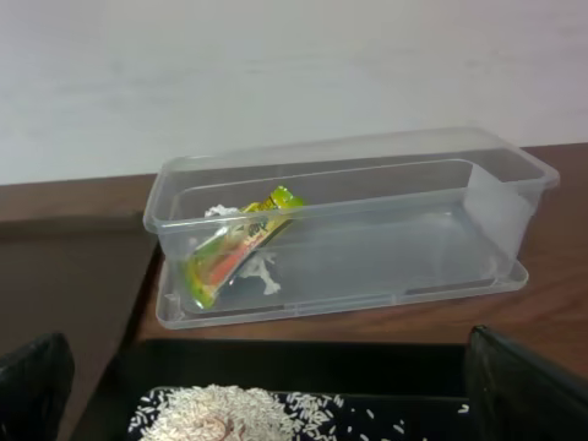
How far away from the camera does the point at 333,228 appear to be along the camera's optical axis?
36.4cm

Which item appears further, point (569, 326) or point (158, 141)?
point (158, 141)

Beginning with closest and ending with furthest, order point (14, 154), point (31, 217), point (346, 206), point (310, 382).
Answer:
point (310, 382) < point (346, 206) < point (31, 217) < point (14, 154)

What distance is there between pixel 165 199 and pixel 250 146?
10.89 inches

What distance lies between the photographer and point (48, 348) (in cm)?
8.4

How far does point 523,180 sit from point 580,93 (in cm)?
35.9

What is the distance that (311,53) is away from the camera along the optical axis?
1.754 ft

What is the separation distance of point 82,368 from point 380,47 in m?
0.51

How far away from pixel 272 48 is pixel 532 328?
43.0 centimetres

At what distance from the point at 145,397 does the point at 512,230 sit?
0.32m

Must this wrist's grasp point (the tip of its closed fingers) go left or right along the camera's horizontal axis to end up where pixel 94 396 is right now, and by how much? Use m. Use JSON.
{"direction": "left", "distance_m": 0.114}

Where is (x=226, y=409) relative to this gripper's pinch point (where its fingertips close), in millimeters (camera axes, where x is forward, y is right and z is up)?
(164, -37, -90)

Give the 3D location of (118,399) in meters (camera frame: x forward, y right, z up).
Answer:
(0.254, -0.117, -0.119)

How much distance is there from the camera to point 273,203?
372mm

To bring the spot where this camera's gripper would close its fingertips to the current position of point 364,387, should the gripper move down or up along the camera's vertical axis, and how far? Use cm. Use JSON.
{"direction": "down", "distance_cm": 7.7}

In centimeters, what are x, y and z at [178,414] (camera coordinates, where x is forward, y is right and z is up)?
(25.5, -7.6, -12.8)

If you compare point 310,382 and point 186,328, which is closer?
point 310,382

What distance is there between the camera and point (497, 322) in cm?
32.6

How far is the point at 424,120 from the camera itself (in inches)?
23.38

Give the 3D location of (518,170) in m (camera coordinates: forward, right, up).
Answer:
(0.350, 0.188, 0.042)

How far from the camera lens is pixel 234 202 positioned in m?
0.39

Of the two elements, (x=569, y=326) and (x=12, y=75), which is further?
(x=12, y=75)

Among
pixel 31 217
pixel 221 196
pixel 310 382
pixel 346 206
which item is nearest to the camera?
pixel 310 382

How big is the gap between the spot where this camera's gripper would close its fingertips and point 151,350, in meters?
0.21

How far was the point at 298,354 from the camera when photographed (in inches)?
10.35

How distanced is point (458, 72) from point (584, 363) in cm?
40.6

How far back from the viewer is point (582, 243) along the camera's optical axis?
41.4 centimetres
